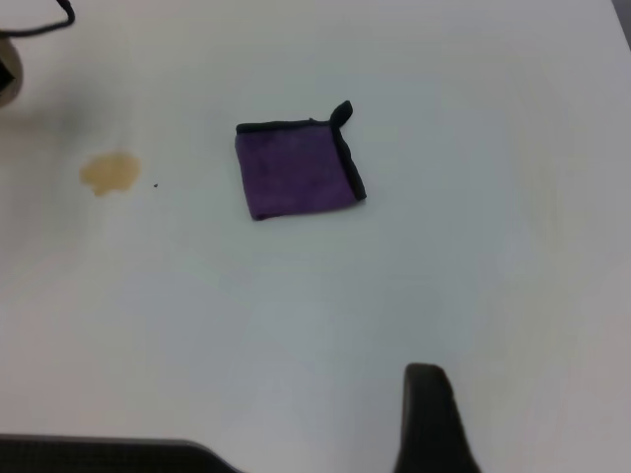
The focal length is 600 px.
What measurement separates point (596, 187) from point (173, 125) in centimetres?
42.8

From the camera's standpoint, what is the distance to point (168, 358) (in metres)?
0.494

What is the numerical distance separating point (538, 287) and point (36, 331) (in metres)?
0.431

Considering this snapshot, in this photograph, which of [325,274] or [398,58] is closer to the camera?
[325,274]

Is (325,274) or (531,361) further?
(325,274)

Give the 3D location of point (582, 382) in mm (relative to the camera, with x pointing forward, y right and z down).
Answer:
(485, 218, 113)

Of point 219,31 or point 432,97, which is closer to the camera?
point 432,97

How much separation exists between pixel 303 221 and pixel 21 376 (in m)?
0.271

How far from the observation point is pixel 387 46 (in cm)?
69.2

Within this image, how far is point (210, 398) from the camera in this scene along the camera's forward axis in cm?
47.6

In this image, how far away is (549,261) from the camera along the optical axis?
1.783 feet

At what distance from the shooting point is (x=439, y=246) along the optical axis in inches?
21.69

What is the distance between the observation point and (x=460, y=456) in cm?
9.3

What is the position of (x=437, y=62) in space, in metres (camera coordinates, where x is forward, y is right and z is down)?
(0.679, 0.143, -0.202)

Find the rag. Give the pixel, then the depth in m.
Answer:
(295,173), 0.589 m

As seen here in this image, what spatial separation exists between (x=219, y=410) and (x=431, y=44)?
18.57 inches

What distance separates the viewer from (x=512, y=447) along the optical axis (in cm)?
45.7

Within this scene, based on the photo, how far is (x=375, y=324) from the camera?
1.672 feet

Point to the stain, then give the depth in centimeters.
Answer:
(108, 173), 59.3 centimeters
